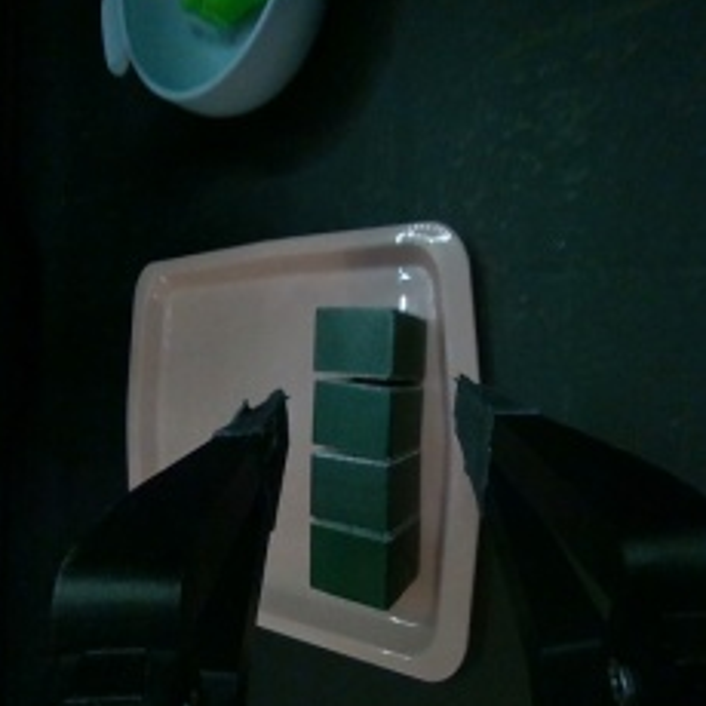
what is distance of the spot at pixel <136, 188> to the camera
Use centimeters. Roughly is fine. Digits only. 32
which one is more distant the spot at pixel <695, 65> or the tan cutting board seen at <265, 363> tan cutting board seen at <265, 363>
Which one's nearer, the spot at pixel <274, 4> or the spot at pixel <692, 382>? spot at pixel <692, 382>
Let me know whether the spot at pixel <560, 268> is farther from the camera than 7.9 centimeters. Yep.
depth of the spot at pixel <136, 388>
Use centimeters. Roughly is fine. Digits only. 30
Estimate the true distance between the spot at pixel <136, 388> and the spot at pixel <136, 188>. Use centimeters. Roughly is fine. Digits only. 10
